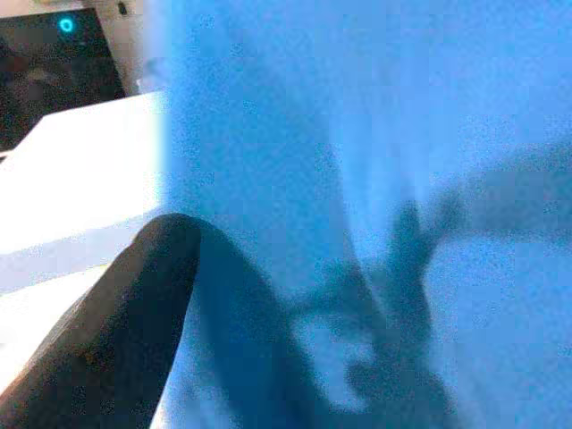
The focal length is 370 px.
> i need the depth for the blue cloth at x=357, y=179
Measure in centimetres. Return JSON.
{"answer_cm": 10.2}
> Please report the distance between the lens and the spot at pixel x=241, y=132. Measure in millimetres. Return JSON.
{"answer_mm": 96}
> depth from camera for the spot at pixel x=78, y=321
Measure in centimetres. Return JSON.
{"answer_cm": 5.7}
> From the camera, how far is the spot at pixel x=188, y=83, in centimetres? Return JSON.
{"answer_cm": 9.1}
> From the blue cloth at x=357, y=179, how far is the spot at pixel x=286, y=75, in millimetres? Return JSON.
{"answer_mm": 34}
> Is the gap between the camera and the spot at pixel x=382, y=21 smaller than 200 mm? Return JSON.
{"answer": true}
